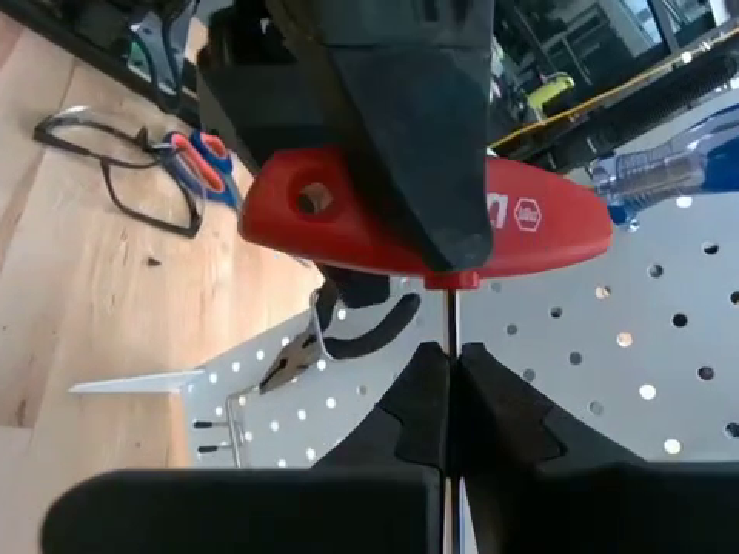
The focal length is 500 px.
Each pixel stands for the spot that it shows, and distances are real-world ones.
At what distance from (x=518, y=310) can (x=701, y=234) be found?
9.4 cm

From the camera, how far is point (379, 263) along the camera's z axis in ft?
0.292

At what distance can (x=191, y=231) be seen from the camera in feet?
1.631

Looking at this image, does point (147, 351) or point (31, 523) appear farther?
point (147, 351)

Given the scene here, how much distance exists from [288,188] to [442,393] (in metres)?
0.042

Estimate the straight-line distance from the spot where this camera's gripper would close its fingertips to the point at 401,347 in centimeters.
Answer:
19.1

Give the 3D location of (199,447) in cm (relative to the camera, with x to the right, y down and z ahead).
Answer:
(-12.4, 12.5, 37.6)

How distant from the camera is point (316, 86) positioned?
0.081 meters

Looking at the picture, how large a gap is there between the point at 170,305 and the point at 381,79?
41.1cm

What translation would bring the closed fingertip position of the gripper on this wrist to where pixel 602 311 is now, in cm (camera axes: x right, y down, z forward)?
(9.7, -0.1, 13.2)

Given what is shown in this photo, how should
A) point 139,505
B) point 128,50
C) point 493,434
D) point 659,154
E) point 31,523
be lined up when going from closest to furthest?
point 139,505, point 493,434, point 659,154, point 31,523, point 128,50

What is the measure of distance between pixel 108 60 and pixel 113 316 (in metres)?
0.260

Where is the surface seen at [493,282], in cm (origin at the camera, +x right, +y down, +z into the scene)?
(6.9, 0.3, 27.3)

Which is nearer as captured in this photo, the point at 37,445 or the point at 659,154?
the point at 659,154

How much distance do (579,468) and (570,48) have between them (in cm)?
387.5

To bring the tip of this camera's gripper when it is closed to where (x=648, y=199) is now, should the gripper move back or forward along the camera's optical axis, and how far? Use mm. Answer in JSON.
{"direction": "forward", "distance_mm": 80}

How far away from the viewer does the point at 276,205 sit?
0.083 metres

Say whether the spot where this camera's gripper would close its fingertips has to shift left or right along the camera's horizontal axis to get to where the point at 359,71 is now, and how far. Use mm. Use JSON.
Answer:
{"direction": "left", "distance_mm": 20}

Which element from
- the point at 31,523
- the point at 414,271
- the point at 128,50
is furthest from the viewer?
the point at 128,50

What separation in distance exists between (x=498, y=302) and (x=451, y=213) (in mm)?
199

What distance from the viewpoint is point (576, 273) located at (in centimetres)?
24.9

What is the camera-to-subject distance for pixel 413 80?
7.5cm

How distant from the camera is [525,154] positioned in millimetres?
2083

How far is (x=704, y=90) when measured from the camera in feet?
5.350

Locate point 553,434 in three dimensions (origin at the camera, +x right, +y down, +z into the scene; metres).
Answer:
(0.024, 0.021, 0.064)

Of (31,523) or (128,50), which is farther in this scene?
(128,50)

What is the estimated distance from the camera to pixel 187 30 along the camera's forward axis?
1.915ft
